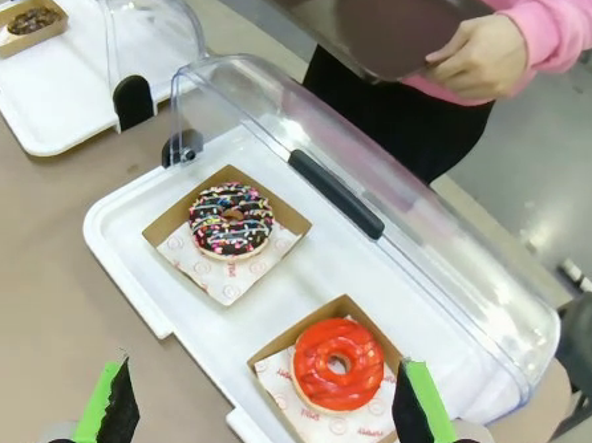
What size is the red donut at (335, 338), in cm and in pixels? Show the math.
Real size ≈ 9.0 cm
Edge pixels: (338, 318), (338, 410)
Apparent size = 410 - 318 = 92 px
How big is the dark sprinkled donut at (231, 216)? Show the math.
Real size ≈ 9.0 cm
Edge pixels: (191, 231), (271, 211)
Apparent size = √((271 - 191)² + (231 - 211)²) = 82 px
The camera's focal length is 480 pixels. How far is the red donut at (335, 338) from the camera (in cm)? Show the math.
Depth = focal length · real size / apparent size = 480 · 9.0 / 92 = 47.0 cm
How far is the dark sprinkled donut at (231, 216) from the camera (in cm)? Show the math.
Depth = focal length · real size / apparent size = 480 · 9.0 / 82 = 52.7 cm
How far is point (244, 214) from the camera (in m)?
0.524
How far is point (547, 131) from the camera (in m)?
2.148
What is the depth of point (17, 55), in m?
0.709
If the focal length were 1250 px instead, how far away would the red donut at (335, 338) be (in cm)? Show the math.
Depth = focal length · real size / apparent size = 1250 · 9.0 / 92 = 122.3 cm
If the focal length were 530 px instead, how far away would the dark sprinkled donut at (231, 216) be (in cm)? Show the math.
Depth = focal length · real size / apparent size = 530 · 9.0 / 82 = 58.2 cm
